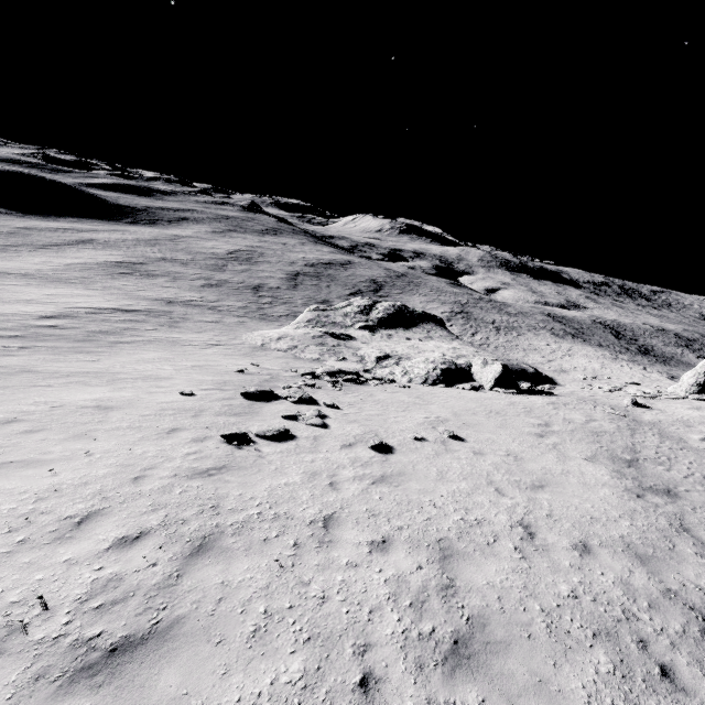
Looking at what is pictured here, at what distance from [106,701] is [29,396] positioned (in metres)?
11.7

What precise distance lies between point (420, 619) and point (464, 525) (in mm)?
2592

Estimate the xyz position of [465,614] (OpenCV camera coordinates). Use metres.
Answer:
(1.63, 3.77, 5.08)

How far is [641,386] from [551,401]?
70.0 ft

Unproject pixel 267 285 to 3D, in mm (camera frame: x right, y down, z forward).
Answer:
(-15318, -11958, 63250)

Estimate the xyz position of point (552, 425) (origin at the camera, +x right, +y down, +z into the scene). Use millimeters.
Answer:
(8384, 3072, 14781)

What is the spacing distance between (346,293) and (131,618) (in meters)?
66.9

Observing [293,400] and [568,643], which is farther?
[293,400]

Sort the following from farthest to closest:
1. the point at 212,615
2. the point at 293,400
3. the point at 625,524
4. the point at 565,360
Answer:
the point at 565,360 → the point at 293,400 → the point at 625,524 → the point at 212,615

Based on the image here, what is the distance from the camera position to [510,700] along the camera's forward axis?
4.07 m

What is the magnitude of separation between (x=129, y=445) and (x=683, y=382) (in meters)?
32.0

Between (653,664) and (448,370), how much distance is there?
2015 cm

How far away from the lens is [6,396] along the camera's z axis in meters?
11.4

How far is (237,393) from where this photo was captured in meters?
14.9

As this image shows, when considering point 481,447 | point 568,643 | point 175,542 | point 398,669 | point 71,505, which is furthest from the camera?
point 481,447

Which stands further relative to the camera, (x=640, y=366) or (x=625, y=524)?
(x=640, y=366)

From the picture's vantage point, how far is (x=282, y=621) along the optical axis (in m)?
4.60

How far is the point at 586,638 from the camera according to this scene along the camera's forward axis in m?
5.02

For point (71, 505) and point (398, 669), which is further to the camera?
point (71, 505)

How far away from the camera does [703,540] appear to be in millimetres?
7797

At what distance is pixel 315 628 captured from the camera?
180 inches

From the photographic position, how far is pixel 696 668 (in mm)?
4852

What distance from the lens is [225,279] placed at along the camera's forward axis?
6184cm
